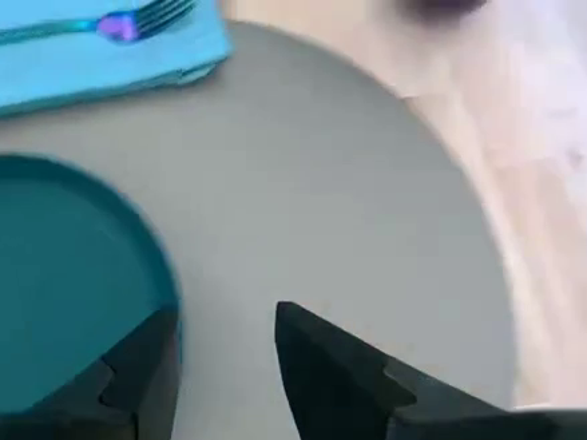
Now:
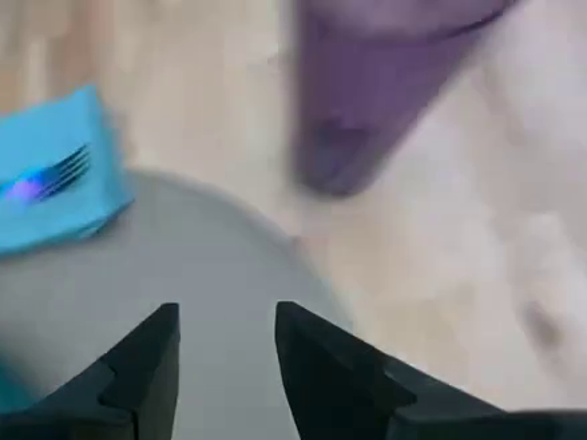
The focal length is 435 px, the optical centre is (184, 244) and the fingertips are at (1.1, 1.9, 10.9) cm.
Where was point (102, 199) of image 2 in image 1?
[212, 39]
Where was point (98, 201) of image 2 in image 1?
[207, 41]
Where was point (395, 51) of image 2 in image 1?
out of view
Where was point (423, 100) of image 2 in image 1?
out of view
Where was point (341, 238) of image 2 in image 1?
[459, 91]
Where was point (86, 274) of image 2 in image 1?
[185, 127]
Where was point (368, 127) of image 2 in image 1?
out of view
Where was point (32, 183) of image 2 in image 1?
[119, 23]
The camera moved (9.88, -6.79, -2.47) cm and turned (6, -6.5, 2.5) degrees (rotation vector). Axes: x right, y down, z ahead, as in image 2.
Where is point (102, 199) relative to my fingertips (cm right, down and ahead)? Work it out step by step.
Match in image 1: (212, 39)
Lens distortion: small
Corrected for the turn = (212, 39) rotated by (-6, 6.5, -2.5) degrees = (252, 88)
Parallax in x = 252 - 102 = 150 px
Pixels from centre = 252 - 184 = 68 px
Depth = (focal length * move right - pixels from centre * move ahead) / parallax = (435 * 9.88 - 68 * (-2.47)) / 150 = (4297.8 - (-167.96)) / 150 = 4465.76 / 150 = 29.8 cm
Right of the camera = (x - centre x) * depth / focal length = (102 - 184) * 29.8 / 435 = -5.6 cm
Down from the camera = (y - centre y) * depth / focal length = (199 - 244) * 29.8 / 435 = -3.1 cm
From the fingertips = (right, down, depth) - fingertips = (-5.6, -3.1, 29.8) - (1.1, 1.9, 10.9) = (-6.7, -5.0, 18.9) cm
Between the fingers? no
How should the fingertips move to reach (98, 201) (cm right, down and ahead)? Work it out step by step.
Match in image 1: (207, 41)
Lens distortion: small
Corrected for the turn = (207, 41) rotated by (-6, 6.5, -2.5) degrees = (247, 90)
Parallax in x = 247 - 98 = 149 px
Pixels from centre = 247 - 184 = 63 px
Depth = (focal length * move right - pixels from centre * move ahead) / parallax = (435 * 9.88 - 63 * (-2.47)) / 149 = (4297.8 - (-155.61)) / 149 = 4453.41 / 149 = 29.9 cm
Right of the camera = (x - centre x) * depth / focal length = (98 - 184) * 29.9 / 435 = -5.9 cm
Down from the camera = (y - centre y) * depth / focal length = (201 - 244) * 29.9 / 435 = -3.0 cm
From the fingertips = (right, down, depth) - fingertips = (-5.9, -3.0, 29.9) - (1.1, 1.9, 10.9) = (-7.0, -4.9, 19.0) cm
Between the fingers? no
